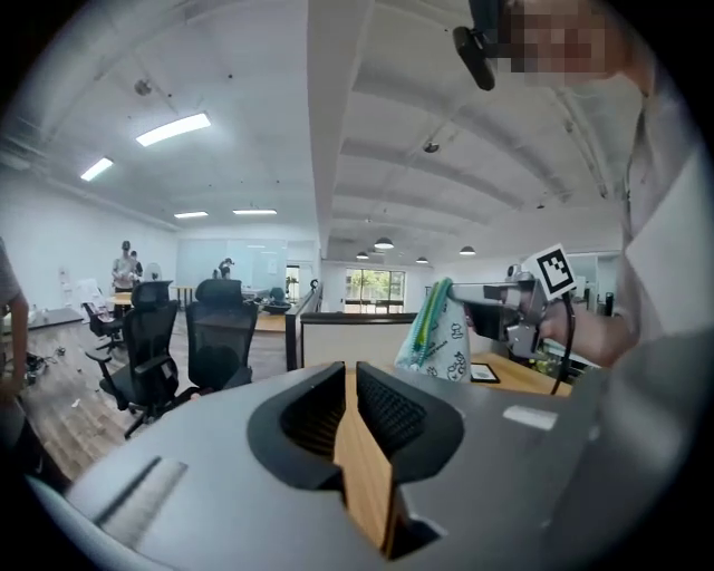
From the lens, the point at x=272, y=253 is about 5.208 metres away.
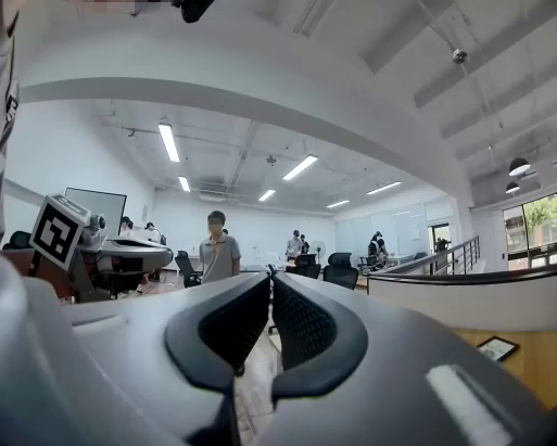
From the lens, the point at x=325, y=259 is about 7.227 metres away.
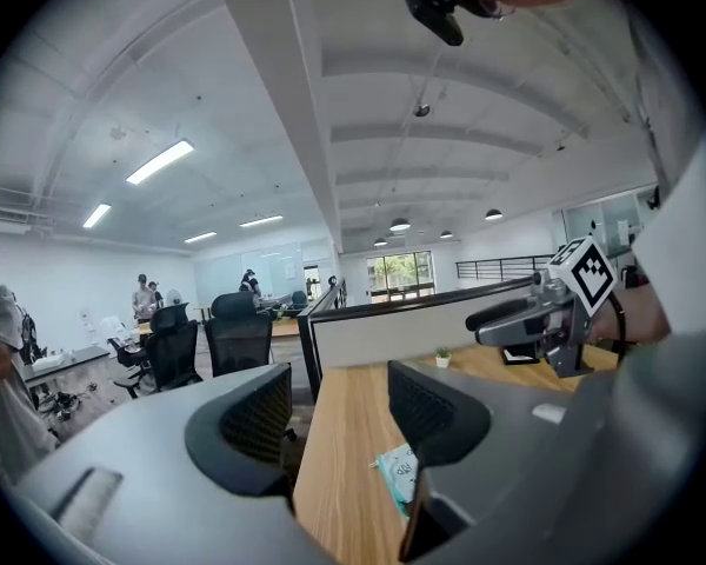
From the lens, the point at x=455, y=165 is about 4.020 metres away.
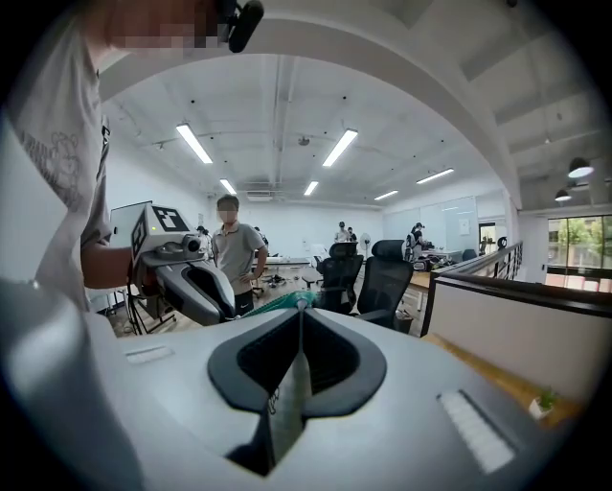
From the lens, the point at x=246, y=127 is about 2.332 metres away.
